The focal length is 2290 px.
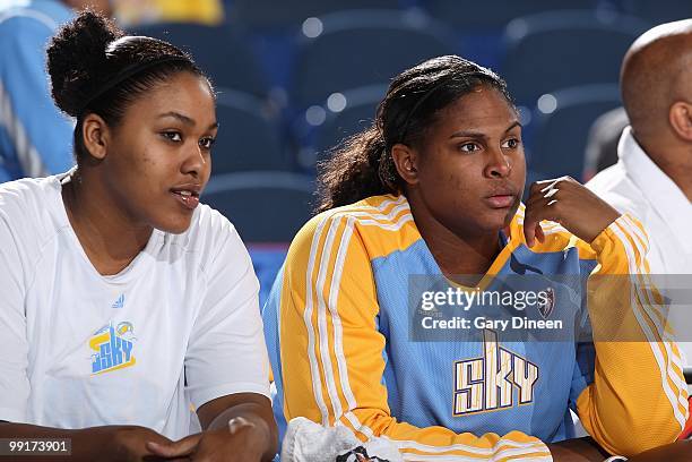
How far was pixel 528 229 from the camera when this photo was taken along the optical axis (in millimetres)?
5051

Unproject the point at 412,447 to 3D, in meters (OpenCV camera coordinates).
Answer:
(0.13, 0.43, 4.53)

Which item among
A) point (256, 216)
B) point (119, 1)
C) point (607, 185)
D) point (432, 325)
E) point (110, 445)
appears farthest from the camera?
point (119, 1)

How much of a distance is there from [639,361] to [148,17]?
223 inches

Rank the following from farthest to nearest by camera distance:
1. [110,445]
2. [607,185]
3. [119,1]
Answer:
[119,1] > [607,185] > [110,445]

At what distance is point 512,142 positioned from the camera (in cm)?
504

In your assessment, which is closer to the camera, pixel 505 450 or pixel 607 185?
pixel 505 450

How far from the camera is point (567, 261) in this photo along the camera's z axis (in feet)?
16.9

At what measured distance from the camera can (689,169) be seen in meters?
6.21

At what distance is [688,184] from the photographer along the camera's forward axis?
6.16 meters

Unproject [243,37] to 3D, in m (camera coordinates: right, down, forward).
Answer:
(-0.45, -0.85, 10.05)

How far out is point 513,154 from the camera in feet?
16.5

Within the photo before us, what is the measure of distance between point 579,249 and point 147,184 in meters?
1.15

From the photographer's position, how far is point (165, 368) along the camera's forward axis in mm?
4586

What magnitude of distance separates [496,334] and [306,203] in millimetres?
2687

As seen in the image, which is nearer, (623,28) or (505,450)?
(505,450)

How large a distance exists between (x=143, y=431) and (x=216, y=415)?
50 centimetres

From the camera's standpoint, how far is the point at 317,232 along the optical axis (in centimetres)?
491

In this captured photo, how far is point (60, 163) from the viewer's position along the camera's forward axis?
6.36m

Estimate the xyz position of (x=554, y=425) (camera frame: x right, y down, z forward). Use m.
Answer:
(0.46, 0.43, 5.09)

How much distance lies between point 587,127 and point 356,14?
126 cm

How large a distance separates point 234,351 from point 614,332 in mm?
858

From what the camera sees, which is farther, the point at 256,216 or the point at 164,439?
the point at 256,216
